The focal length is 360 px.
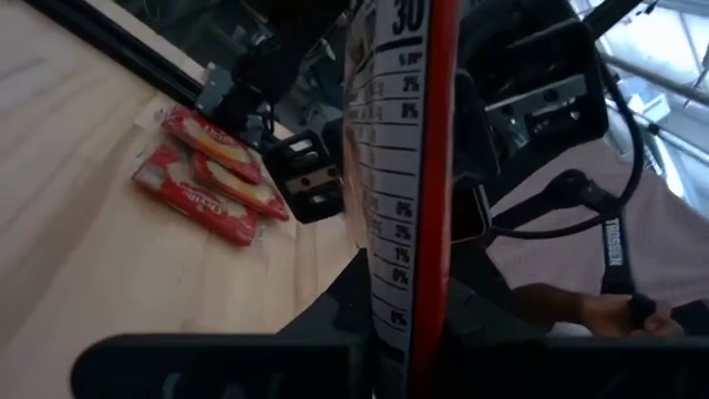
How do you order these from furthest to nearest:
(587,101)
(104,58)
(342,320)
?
(104,58) → (587,101) → (342,320)

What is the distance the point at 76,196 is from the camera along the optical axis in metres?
0.35

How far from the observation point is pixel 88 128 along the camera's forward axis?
1.371 ft

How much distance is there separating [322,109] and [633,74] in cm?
357.1

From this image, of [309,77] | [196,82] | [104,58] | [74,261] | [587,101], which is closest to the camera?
[587,101]

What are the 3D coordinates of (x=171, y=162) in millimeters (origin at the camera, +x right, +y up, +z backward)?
(-242, 53, -465)

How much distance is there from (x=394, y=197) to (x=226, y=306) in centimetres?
38.9

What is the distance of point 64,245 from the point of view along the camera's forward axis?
0.32 meters

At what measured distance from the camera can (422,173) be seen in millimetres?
60

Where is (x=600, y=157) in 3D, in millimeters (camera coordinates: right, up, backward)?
(1772, 328, -2579)

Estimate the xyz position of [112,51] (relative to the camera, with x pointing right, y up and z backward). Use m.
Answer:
(-0.368, 0.228, -0.534)

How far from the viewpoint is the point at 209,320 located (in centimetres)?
37.5

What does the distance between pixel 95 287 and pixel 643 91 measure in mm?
5228

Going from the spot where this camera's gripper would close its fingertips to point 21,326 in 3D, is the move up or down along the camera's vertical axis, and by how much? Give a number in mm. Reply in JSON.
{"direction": "down", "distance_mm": 71}

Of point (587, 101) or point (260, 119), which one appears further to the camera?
point (260, 119)

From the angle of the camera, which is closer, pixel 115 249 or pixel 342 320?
pixel 342 320

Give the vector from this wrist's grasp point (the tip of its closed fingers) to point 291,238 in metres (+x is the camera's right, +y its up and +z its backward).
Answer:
(-0.115, -0.038, -0.470)

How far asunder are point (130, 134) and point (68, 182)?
0.13 metres

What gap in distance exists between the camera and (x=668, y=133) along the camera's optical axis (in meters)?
3.87

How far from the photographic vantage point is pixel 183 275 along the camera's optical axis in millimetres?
386

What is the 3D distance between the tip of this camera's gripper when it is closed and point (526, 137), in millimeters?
126

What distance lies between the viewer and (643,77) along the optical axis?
3.97 m

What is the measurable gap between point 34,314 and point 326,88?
10.223 ft

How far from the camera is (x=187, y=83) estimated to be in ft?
2.01

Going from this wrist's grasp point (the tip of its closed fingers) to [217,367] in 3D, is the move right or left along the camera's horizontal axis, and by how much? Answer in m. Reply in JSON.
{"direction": "left", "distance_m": 0.024}

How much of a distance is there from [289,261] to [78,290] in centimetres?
27.4

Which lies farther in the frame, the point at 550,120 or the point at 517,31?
the point at 517,31
